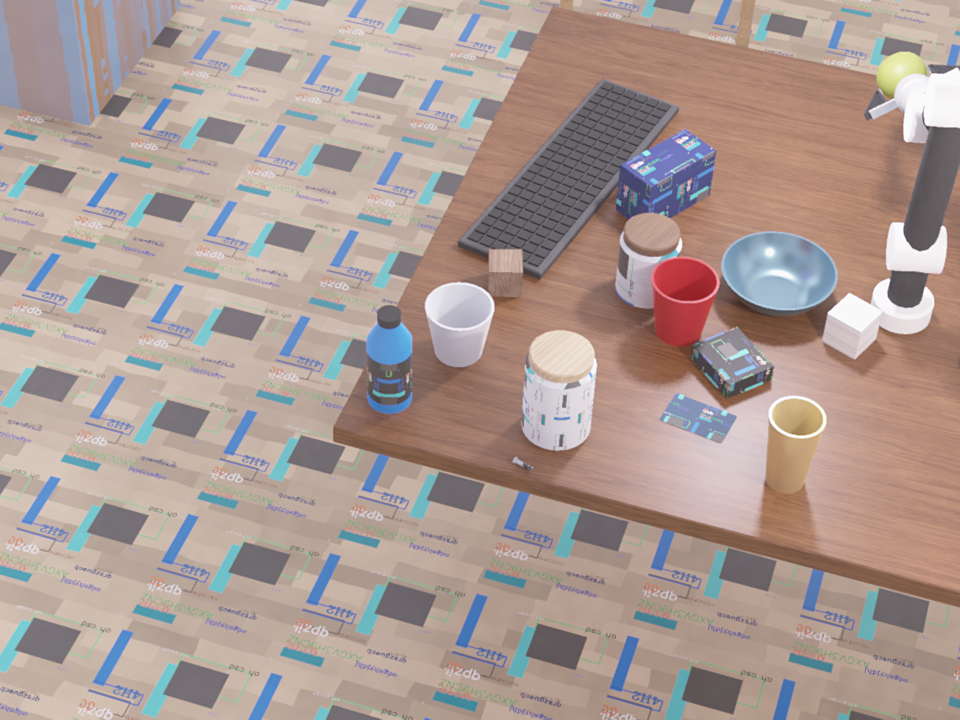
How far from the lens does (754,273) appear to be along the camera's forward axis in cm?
270.0

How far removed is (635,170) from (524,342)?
31.2 centimetres

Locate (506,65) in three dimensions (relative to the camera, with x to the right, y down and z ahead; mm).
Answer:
(56, -622, 4158)

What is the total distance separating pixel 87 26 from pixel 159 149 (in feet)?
0.908

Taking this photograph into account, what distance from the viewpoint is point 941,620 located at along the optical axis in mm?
3155

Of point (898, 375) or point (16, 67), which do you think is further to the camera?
point (16, 67)

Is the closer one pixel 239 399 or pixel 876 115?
pixel 876 115

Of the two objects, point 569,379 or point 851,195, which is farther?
point 851,195

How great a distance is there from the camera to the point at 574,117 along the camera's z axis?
2913 millimetres

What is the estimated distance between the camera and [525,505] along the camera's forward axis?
10.829 feet

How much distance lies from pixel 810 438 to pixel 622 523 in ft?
3.164

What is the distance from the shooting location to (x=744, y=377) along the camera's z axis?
253.0 centimetres

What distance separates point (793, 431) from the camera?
2420 mm

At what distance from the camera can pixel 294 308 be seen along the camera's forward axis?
11.877 feet

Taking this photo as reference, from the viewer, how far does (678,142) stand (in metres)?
2.772

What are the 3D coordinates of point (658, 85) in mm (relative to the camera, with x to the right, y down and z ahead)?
(272, -418, 3001)

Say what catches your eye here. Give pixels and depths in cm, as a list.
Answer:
- card (698,418): 251.2 cm
- jar (644,255): 258.4 cm

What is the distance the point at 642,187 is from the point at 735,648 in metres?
0.813
